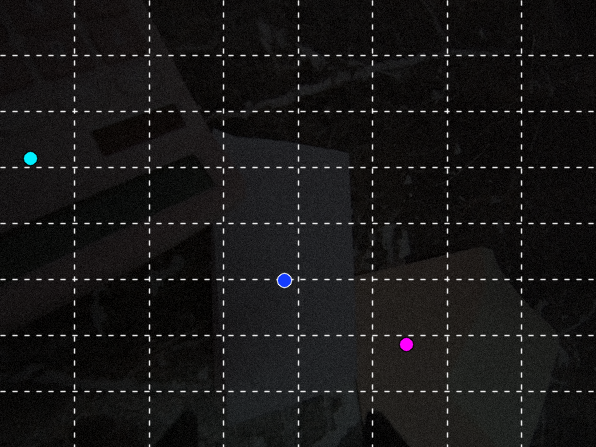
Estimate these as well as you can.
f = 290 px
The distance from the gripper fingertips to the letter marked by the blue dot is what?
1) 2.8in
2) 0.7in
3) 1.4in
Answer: 1) 2.8in
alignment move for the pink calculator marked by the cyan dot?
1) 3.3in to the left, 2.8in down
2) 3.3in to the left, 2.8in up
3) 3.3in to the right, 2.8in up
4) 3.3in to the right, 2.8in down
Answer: 2) 3.3in to the left, 2.8in up
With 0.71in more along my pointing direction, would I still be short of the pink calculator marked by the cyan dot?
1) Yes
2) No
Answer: 1) Yes
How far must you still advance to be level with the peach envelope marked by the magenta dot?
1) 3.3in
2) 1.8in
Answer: 1) 3.3in
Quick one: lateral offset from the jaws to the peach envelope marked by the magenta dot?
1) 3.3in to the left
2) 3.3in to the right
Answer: 2) 3.3in to the right
